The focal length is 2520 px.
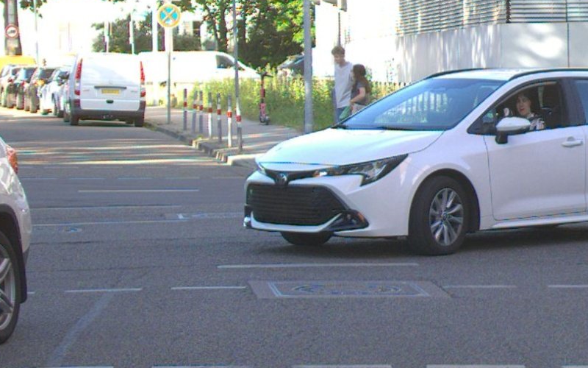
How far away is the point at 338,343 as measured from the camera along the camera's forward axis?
45.2 feet

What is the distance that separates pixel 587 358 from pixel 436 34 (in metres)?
47.9

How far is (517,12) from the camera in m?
48.4

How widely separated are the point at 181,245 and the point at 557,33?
87.3ft

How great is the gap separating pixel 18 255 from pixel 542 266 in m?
5.79

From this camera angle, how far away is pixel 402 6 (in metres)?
71.1

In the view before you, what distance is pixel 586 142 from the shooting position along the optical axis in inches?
797

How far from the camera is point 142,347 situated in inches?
538

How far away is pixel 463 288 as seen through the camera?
1684 centimetres

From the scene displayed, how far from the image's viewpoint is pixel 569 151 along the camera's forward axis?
66.0 ft

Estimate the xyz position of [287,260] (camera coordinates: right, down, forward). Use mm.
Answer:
(-52, 576, 19149)

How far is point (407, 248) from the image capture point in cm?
2010

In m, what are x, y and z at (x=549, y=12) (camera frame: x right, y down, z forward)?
(4.77, -3.18, 46.87)

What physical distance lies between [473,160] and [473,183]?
0.58 ft

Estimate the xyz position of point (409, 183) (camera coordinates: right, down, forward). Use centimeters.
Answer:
(88, 0, 1928)

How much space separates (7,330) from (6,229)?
23.6 inches

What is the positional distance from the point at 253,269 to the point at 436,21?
44045 millimetres

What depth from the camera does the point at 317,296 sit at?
53.3 ft
